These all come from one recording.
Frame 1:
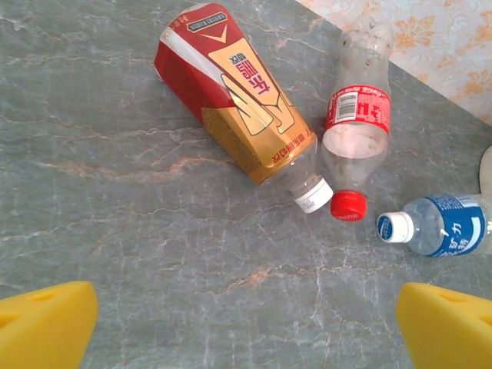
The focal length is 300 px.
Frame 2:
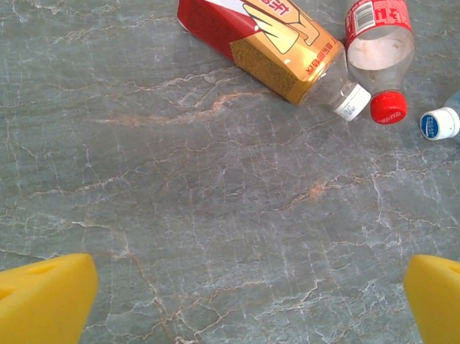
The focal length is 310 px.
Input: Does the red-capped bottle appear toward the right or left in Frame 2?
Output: right
